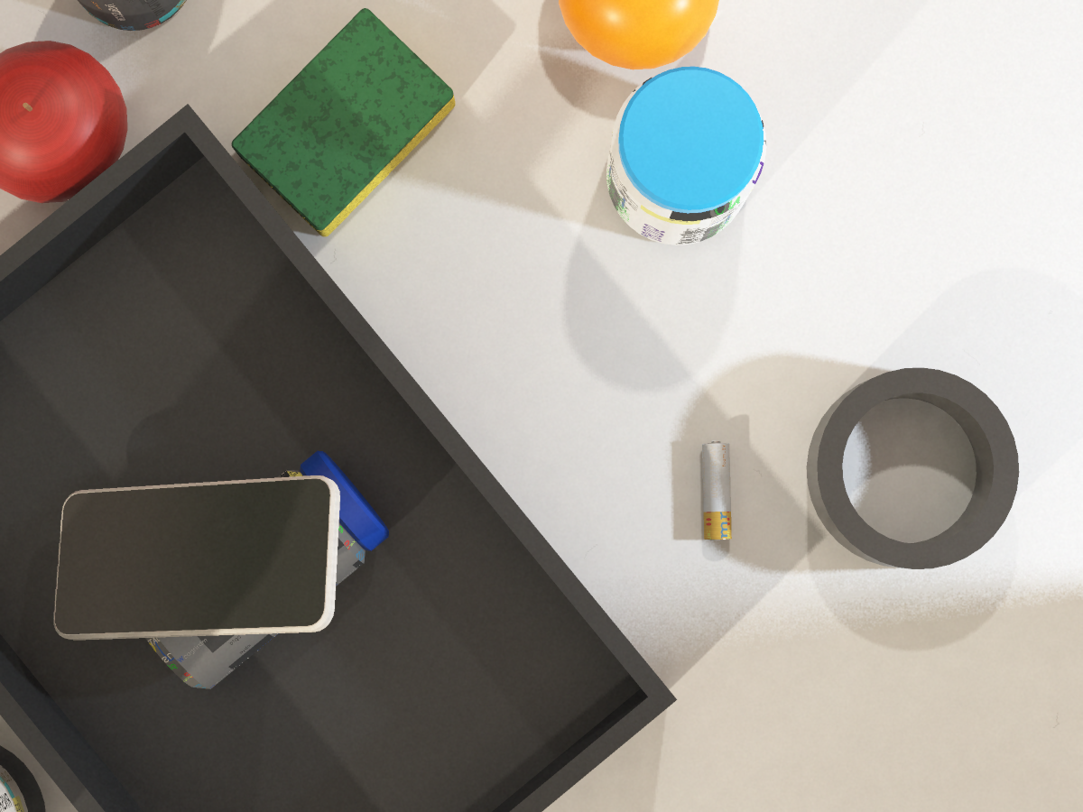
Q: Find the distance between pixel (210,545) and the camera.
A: About 1.16 m.
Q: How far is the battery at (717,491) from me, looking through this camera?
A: About 1.23 m.
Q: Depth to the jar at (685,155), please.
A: About 1.13 m.
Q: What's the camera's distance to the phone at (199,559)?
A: About 1.16 m.
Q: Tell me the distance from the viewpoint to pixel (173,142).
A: About 1.18 m.
